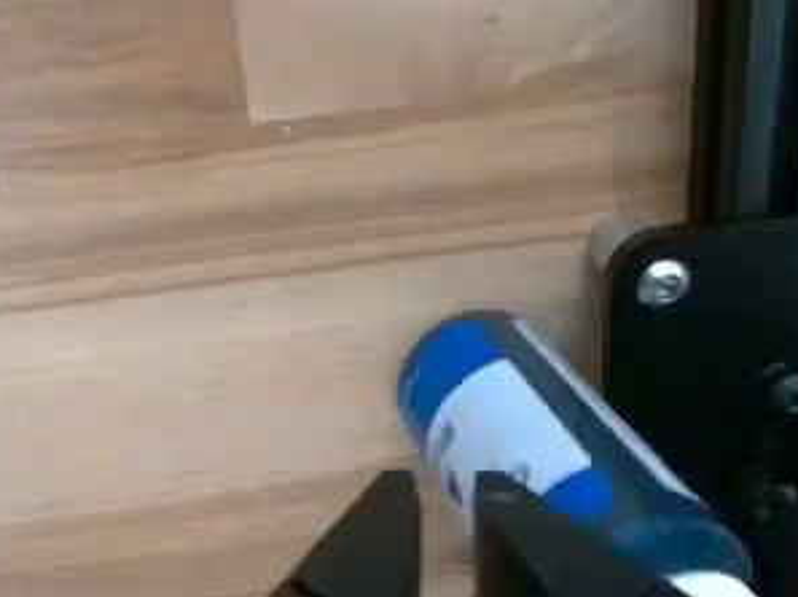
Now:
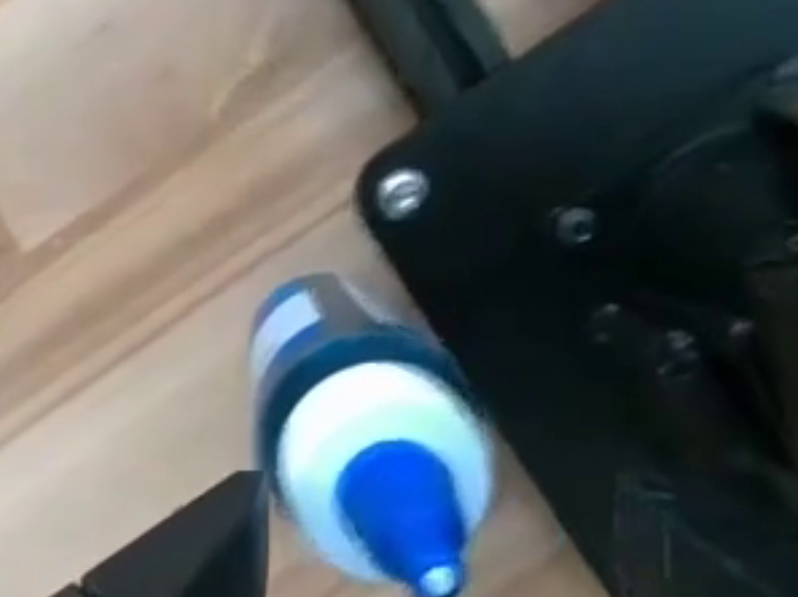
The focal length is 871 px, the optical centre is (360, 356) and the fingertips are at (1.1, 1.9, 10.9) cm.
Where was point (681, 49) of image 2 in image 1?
out of view
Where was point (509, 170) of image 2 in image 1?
[764, 310]
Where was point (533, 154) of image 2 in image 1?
[793, 307]
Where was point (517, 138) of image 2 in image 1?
[790, 285]
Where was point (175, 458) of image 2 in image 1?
[292, 388]
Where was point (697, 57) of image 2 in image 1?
out of view
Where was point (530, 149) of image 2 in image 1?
[794, 300]
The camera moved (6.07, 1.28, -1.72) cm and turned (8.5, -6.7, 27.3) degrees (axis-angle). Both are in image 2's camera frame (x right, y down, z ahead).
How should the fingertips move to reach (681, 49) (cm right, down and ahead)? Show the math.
Same point in image 1: out of view, so can't triangulate
Estimated depth ≈ 17.8 cm
Right of the camera = (x - centre x) · depth / focal length = (681 - 360) · 17.8 / 871 = 6.6 cm
Down from the camera = (y - centre y) · depth / focal length = (49 - 356) · 17.8 / 871 = -6.3 cm
From the fingertips = (right, down, depth) - fingertips = (6.6, -6.3, 17.8) - (1.1, 1.9, 10.9) = (5.5, -8.2, 6.9) cm
Between the fingers? no
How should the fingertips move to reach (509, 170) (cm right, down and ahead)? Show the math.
Same point in image 1: (764, 310)
Lens distortion: small
Without the rotation = (764, 310) rotated by (-8.5, 6.7, -27.3) degrees = (845, 222)
Shift in x = 845 - 509 = 336 px
Pixels from centre = 845 - 360 = 485 px
Depth = (focal length · move right - pixels from centre · move ahead) / shift = (871 · 6.07 - 485 · (-1.72)) / 336 = (5286.97 - (-834.2)) / 336 = 6121.17 / 336 = 18.2 cm
Right of the camera = (x - centre x) · depth / focal length = (509 - 360) · 18.2 / 871 = 3.1 cm
Down from the camera = (y - centre y) · depth / focal length = (170 - 356) · 18.2 / 871 = -3.9 cm
From the fingertips = (right, down, depth) - fingertips = (3.1, -3.9, 18.2) - (1.1, 1.9, 10.9) = (2.0, -5.8, 7.3) cm
Between the fingers? no
